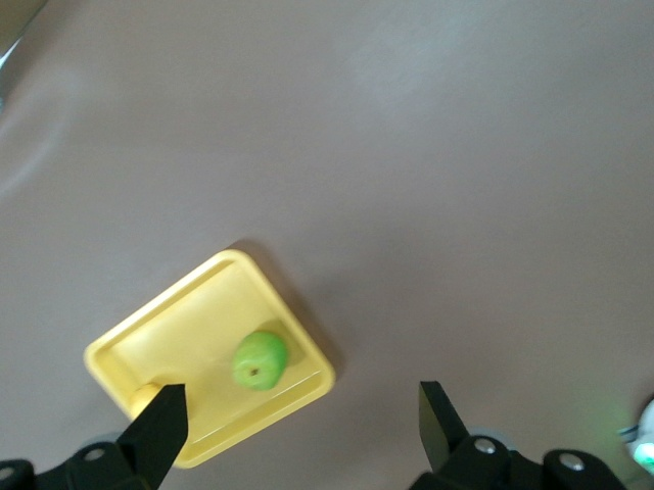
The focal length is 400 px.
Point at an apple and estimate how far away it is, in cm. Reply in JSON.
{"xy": [261, 359], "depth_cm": 54.5}
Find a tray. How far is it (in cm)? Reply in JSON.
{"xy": [185, 322], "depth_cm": 61.6}
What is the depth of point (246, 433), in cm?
63.5
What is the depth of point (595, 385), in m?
0.582
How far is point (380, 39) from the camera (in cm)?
49.3
